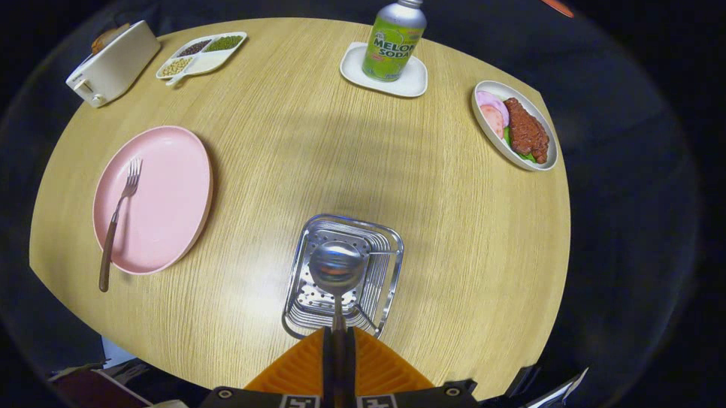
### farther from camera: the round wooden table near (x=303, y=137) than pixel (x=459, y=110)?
No.

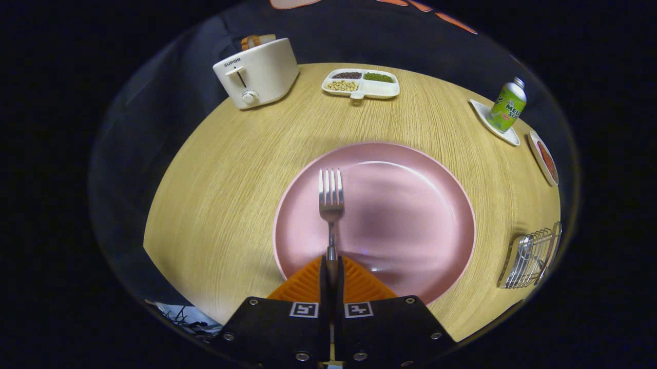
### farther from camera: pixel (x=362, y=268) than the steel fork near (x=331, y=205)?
No.

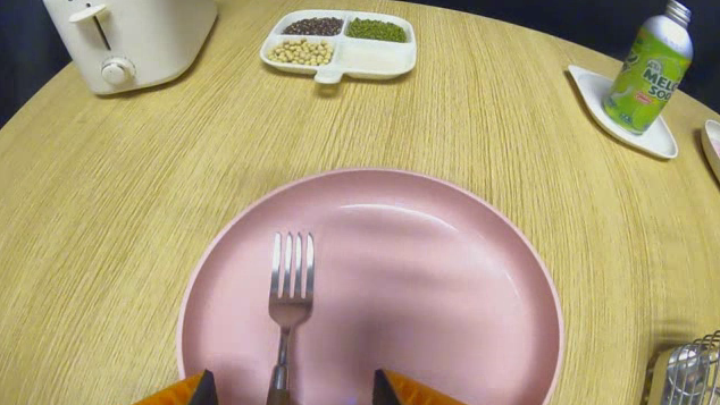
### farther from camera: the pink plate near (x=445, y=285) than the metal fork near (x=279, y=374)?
Yes.

